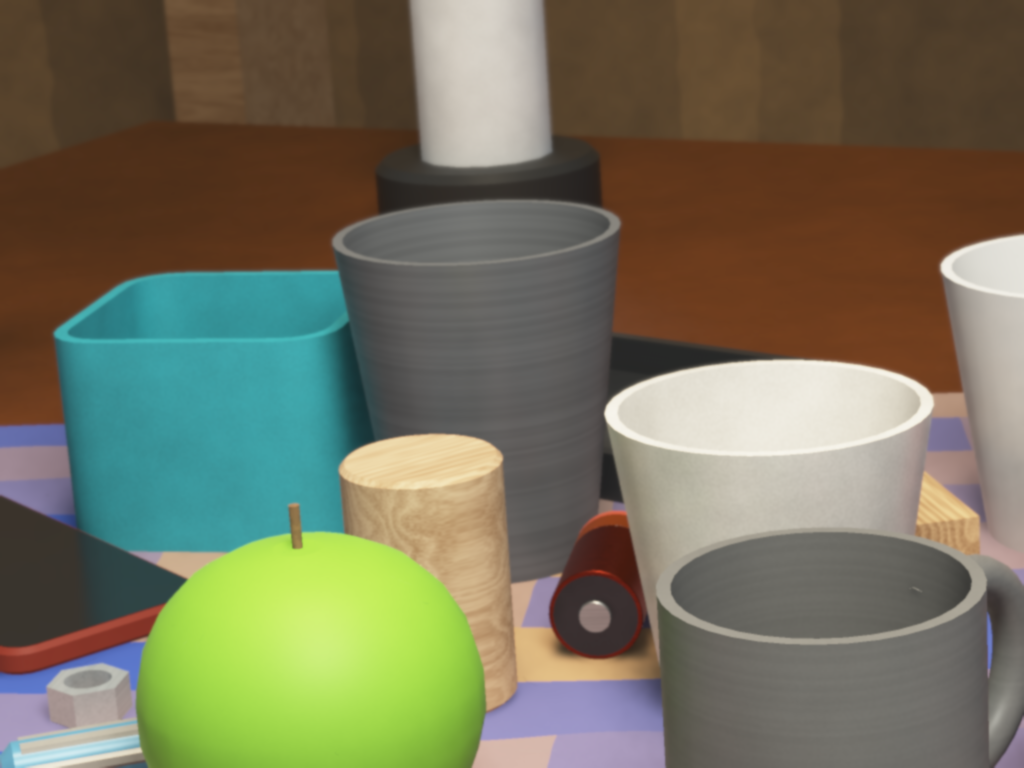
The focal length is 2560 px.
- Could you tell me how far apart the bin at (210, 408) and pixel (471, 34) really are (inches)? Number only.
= 17.1
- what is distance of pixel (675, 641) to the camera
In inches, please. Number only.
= 20.4
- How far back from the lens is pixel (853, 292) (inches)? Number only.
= 42.1
